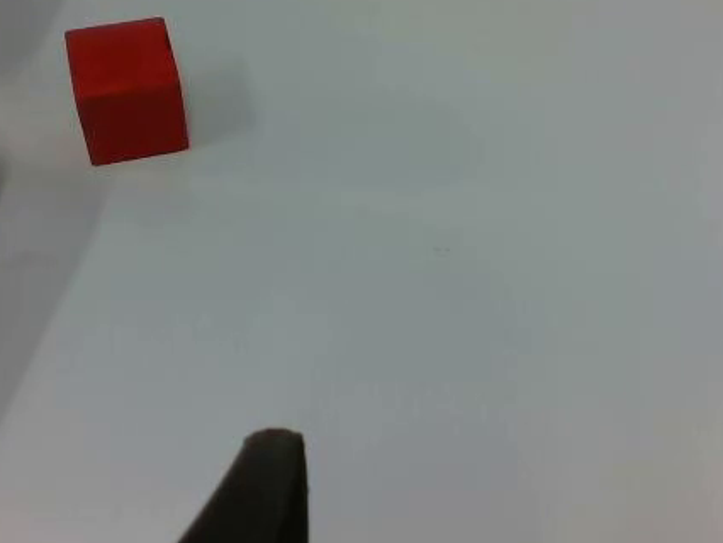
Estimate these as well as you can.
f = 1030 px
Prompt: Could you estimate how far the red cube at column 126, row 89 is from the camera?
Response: 0.487 metres

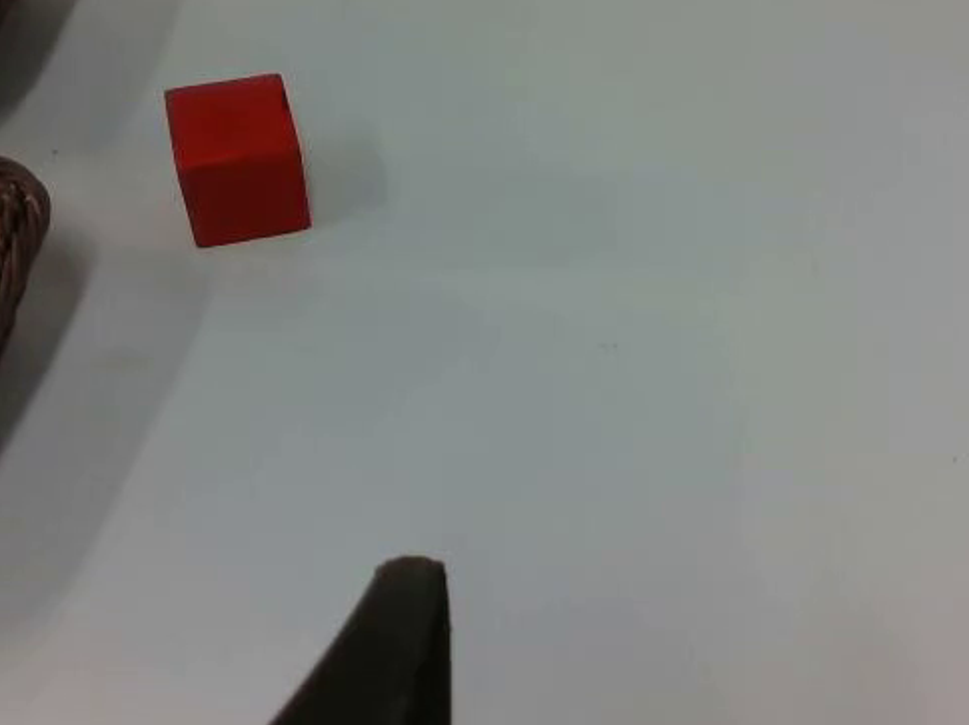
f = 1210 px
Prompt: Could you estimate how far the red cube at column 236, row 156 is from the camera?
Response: 0.486 metres

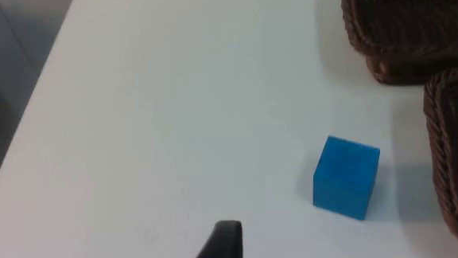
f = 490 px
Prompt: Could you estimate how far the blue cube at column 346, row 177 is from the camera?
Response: 0.421 metres

